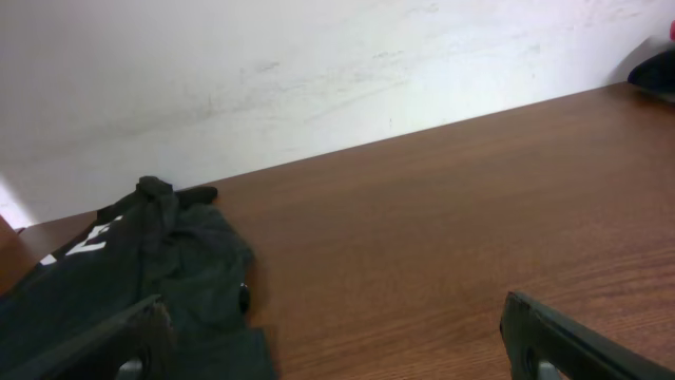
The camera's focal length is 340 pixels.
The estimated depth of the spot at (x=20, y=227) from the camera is 63 cm.
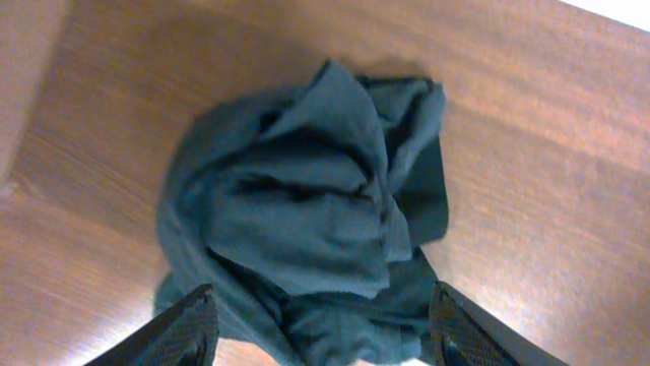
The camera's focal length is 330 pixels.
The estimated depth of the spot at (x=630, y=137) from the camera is 36 cm.
